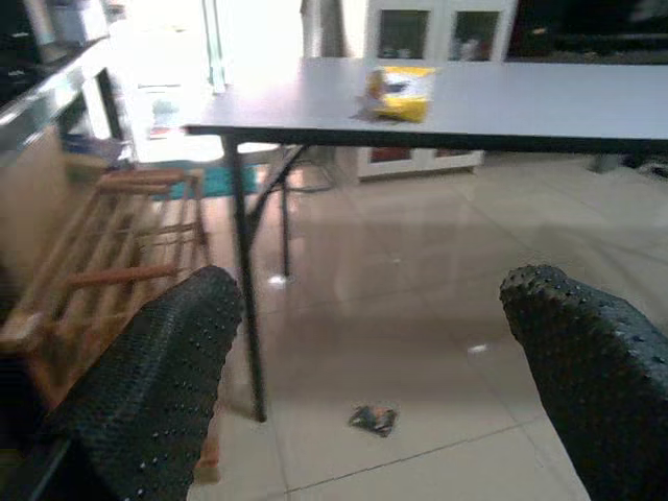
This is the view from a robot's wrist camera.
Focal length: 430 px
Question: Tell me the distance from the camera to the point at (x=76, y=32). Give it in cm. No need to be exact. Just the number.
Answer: 116

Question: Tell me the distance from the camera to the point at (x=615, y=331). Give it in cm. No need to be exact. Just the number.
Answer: 7

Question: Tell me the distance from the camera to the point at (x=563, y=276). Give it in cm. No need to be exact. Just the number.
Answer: 9

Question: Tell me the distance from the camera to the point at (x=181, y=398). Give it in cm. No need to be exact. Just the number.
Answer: 7

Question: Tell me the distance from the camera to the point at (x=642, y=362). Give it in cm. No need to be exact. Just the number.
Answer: 6

